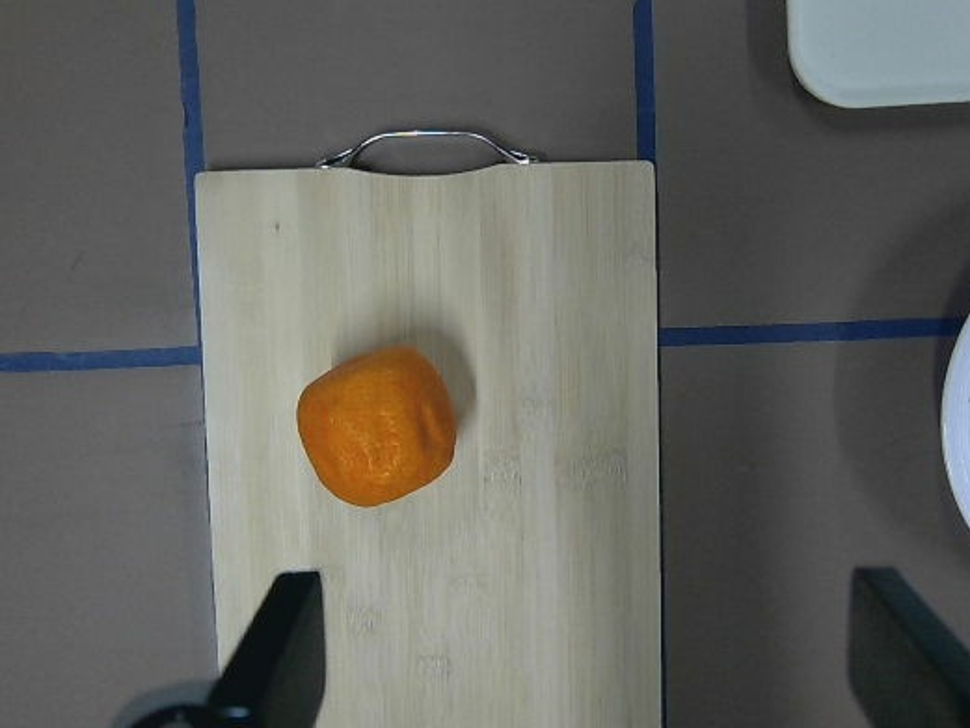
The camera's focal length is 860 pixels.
How much does the wrist need to advance for the fingertips to be even with the orange seen at x=377, y=425? 23.0 centimeters
The gripper must shift which way to line up with the orange seen at x=377, y=425, left or right? left
